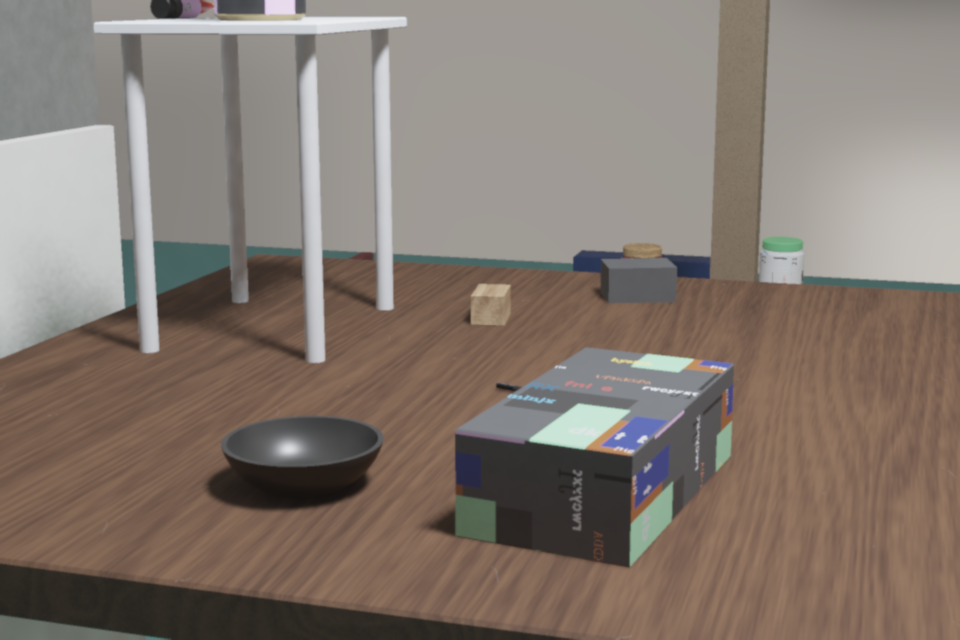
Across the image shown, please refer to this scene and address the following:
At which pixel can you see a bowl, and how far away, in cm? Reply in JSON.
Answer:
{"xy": [302, 449], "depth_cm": 77.7}

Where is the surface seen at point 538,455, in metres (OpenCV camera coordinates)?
(0.027, 0.064, 0.649)

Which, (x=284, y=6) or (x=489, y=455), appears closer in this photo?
(x=489, y=455)

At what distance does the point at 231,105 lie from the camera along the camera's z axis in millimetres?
1154

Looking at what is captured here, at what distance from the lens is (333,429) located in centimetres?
78.0

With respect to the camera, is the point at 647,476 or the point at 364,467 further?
the point at 364,467

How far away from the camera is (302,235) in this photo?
3.217 ft

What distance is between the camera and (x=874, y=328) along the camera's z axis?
1096 mm

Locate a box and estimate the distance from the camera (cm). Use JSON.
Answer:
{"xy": [594, 454], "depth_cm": 63.6}

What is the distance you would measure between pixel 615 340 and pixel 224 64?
400 millimetres

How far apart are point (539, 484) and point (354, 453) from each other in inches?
5.94

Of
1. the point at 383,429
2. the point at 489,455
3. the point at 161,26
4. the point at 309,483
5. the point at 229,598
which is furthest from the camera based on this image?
the point at 161,26

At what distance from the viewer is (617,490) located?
63.5 centimetres

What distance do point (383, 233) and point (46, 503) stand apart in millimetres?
480

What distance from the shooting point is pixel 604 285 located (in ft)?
3.958

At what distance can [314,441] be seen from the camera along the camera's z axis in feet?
2.559

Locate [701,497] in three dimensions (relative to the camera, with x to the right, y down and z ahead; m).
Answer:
(0.117, 0.094, 0.730)

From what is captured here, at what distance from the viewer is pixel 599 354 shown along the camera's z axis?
2.628 ft

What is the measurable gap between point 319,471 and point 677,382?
0.197 metres
